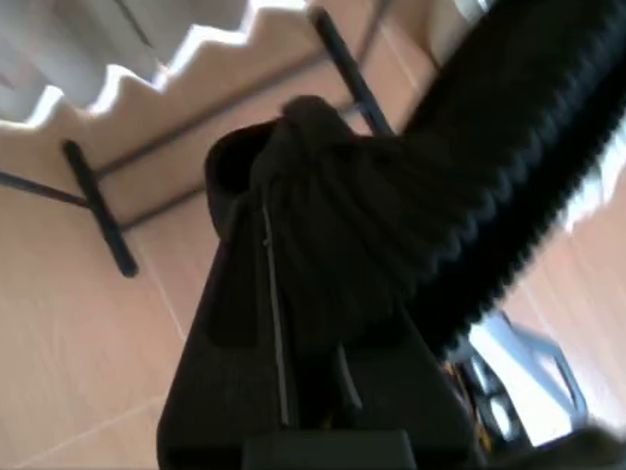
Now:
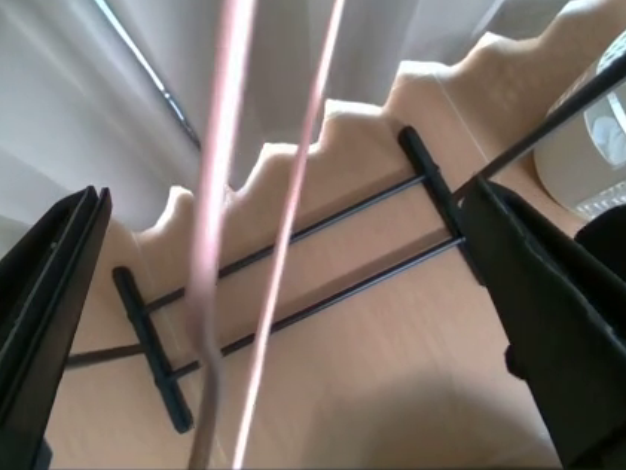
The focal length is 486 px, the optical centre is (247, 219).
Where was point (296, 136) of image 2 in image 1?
[221, 18]
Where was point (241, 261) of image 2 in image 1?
[176, 131]
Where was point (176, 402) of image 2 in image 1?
[121, 251]
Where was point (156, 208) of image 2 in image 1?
[97, 84]
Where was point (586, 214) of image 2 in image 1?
hidden
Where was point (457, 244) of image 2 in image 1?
[357, 108]
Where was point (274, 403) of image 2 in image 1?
[207, 251]
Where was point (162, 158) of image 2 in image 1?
[94, 24]
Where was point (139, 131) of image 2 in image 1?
out of view
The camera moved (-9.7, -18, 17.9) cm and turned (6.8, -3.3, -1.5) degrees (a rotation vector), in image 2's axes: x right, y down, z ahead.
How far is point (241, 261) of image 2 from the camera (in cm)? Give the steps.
Same point in image 1: (176, 131)
Lens distortion: small
Corrected for the turn = (176, 131) rotated by (-6.8, 3.3, 1.5) degrees = (207, 189)
Parallax in y = 189 - 261 = -72 px
Pixels from centre = 189 - 219 = -30 px
Depth = (focal length * move down - pixels from centre * move ahead) / parallax = (486 * (-18) - (-30) * 17.9) / (-72) = (-8748 - (-537)) / (-72) = -8211 / (-72) = 114.0 cm
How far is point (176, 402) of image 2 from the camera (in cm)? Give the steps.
Same point in image 1: (121, 251)
Lens distortion: small
Corrected for the turn = (121, 251) rotated by (-6.8, 3.3, 1.5) degrees = (147, 306)
Parallax in y = 306 - 402 = -96 px
Pixels from centre = 306 - 219 = 87 px
Depth = (focal length * move down - pixels from centre * move ahead) / parallax = (486 * (-18) - 87 * 17.9) / (-96) = (-8748 - 1557.3) / (-96) = -10305.3 / (-96) = 107.3 cm
